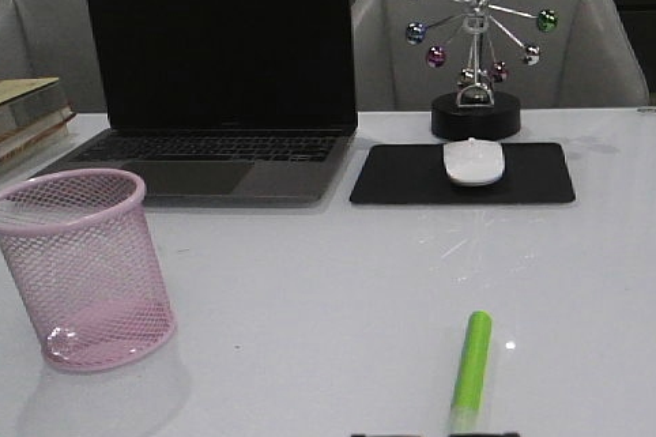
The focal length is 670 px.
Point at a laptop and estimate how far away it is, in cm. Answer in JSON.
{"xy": [217, 90], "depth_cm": 78.0}
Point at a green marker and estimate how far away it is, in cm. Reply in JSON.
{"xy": [470, 368], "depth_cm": 38.0}
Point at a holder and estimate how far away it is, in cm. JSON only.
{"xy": [86, 268], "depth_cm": 38.1}
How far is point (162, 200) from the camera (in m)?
0.629
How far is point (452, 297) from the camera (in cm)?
47.2
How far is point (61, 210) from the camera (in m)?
0.423
